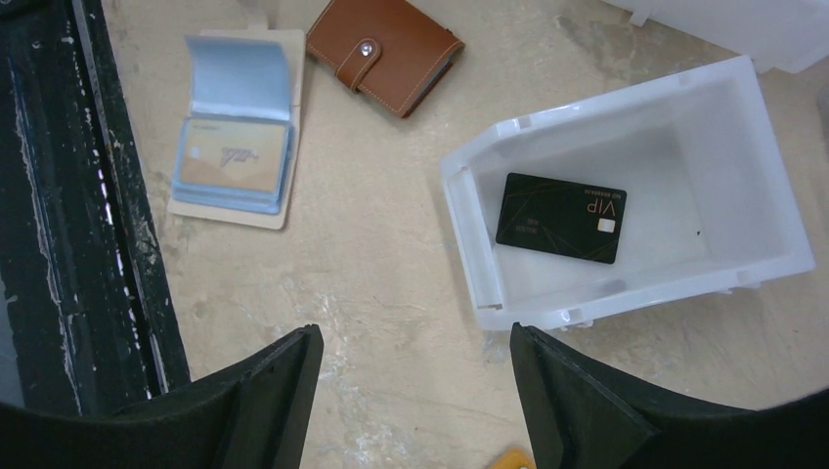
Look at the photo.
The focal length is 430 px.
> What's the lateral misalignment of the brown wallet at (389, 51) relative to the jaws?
2.2cm to the left
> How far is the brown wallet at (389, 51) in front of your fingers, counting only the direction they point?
23.8cm
